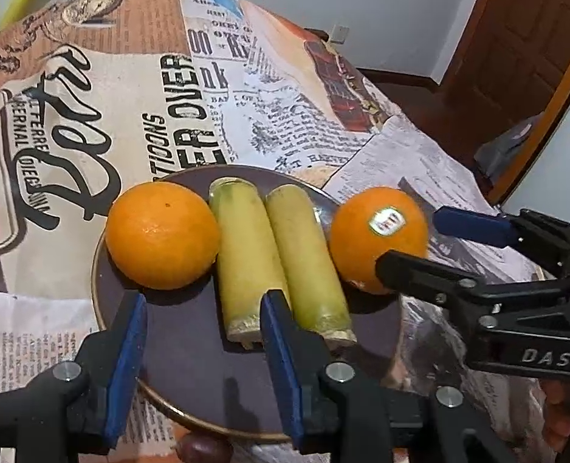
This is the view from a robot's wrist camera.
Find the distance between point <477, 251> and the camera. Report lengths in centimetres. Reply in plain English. The depth is 35.4 cm.
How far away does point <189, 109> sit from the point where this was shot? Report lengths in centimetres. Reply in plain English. Somewhere near 36.5 cm.
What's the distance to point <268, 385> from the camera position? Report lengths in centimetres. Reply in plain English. It's roughly 19.3 cm from the lens.
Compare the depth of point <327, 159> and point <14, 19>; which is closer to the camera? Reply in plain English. Closer: point <327, 159>
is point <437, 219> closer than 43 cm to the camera yes
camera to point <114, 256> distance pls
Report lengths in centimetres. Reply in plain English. Approximately 18.0 cm.
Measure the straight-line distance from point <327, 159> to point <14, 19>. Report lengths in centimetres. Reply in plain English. I'd say 129.6 cm.
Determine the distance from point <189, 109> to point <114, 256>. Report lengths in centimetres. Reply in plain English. Looks like 23.3 cm.
